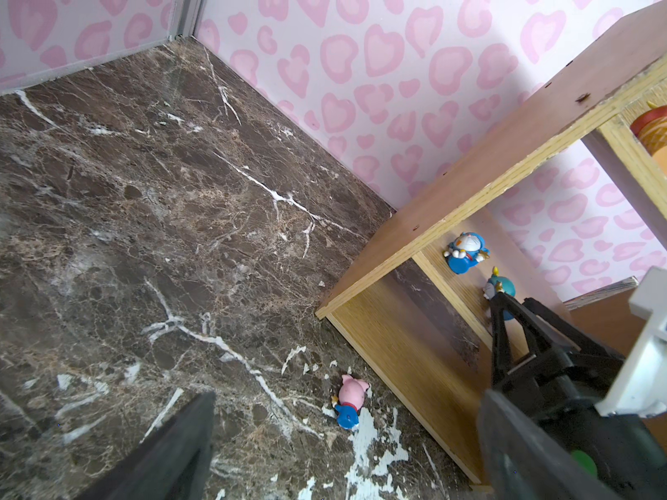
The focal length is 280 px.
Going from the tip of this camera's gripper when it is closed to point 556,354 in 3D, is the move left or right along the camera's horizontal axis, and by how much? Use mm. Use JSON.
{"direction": "right", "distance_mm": 146}

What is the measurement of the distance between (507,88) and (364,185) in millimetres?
303

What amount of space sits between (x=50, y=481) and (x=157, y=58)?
476 mm

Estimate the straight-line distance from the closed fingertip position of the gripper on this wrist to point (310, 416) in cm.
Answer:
24.0

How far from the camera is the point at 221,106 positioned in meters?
0.457

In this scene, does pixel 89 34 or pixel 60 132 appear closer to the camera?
pixel 60 132

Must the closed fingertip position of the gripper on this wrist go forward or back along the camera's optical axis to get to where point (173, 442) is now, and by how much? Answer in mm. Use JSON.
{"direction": "back", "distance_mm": 21}

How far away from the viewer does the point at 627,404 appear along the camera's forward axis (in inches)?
6.25

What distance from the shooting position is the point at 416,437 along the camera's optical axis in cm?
36.6

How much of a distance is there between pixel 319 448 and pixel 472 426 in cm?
25.4

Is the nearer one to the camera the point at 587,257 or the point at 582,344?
the point at 582,344

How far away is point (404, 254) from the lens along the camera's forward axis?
0.263m

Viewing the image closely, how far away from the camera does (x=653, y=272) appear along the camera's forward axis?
0.520 feet

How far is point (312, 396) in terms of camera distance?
0.314m

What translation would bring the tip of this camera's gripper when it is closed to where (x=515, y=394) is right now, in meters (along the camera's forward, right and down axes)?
(0.103, 0.128, 0.049)

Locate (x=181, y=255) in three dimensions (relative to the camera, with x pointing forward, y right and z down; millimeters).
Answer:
(308, -160, 6)

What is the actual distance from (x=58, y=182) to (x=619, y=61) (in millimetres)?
470

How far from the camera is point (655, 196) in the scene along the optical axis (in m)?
0.160

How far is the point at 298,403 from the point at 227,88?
1.561 ft

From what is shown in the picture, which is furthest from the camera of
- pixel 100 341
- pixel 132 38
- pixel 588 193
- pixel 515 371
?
pixel 588 193

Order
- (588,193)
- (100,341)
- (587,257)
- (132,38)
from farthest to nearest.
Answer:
(587,257)
(588,193)
(132,38)
(100,341)

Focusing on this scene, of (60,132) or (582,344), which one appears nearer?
(582,344)

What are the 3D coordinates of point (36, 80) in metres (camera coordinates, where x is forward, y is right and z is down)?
(0.311, -0.310, -0.168)

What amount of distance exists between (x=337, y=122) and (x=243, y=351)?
0.456 metres

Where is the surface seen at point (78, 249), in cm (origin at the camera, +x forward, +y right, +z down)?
(25.9, -22.3, -0.1)

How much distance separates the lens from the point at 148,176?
1.083 ft

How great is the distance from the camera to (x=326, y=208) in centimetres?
48.9
